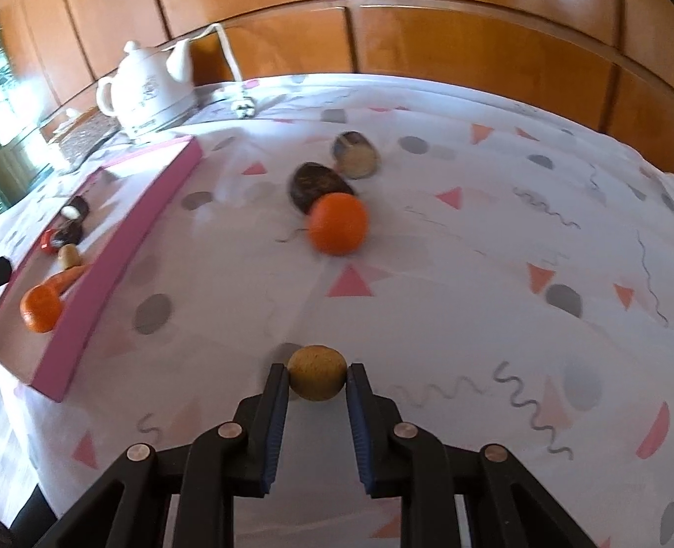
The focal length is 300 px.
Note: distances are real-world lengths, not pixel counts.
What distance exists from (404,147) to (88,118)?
2.295ft

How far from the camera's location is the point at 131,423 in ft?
0.41

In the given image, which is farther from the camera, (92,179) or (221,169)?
(92,179)

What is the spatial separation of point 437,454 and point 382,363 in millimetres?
82

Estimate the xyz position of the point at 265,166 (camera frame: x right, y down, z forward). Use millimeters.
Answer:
(-68, -106, 277)

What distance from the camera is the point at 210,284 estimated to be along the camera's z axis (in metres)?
0.18

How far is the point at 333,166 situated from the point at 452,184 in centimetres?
10.8

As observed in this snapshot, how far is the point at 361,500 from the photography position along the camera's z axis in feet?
0.33

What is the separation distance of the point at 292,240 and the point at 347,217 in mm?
47

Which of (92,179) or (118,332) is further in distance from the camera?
(92,179)

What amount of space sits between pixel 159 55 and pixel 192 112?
134 millimetres

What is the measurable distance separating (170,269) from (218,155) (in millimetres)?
168

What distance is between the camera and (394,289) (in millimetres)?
175

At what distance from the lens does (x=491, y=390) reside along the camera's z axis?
0.13m

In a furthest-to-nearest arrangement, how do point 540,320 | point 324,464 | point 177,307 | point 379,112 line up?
point 379,112, point 177,307, point 540,320, point 324,464

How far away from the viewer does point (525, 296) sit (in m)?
0.16

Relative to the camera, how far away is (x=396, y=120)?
290 millimetres

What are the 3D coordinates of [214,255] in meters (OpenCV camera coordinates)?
(-0.086, -0.014, 0.201)

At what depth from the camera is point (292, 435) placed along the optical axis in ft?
0.41

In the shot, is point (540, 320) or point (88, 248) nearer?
point (540, 320)

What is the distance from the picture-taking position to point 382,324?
0.16 meters

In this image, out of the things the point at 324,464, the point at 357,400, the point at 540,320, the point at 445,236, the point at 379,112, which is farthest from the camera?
the point at 379,112

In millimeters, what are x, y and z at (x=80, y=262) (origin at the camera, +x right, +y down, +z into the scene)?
(-241, -15, 211)
